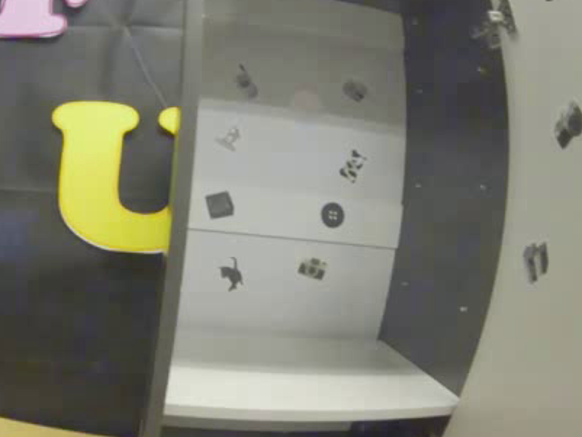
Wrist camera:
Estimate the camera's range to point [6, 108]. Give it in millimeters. about 756 millimeters
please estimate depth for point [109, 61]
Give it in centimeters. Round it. about 83 centimeters
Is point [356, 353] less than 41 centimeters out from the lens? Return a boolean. false
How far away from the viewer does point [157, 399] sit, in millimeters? about 394 millimeters
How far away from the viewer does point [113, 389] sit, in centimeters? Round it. about 83 centimeters
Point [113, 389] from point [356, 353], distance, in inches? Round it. about 20 inches
